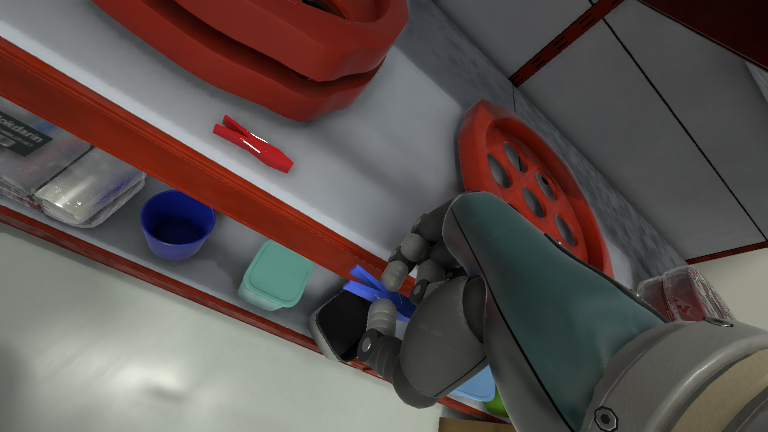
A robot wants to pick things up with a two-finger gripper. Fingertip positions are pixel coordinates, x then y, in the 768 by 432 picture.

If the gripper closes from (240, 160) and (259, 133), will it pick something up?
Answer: Yes

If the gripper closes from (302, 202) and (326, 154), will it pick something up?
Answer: No

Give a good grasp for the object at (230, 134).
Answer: [[243, 164], [267, 135]]

